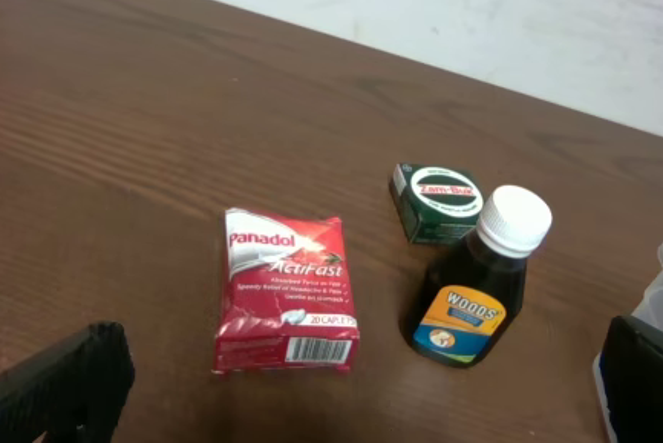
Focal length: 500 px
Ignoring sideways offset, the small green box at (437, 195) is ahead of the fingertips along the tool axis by 10 inches.
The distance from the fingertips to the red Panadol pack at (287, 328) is 6 inches.
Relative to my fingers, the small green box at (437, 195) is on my right.
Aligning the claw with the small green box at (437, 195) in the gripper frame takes 2 inches right and 4 inches down.
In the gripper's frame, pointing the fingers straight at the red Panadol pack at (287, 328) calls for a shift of 1 inch to the left and 4 inches down.
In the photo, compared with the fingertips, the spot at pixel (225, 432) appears lower.
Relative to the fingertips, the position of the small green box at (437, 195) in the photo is higher.
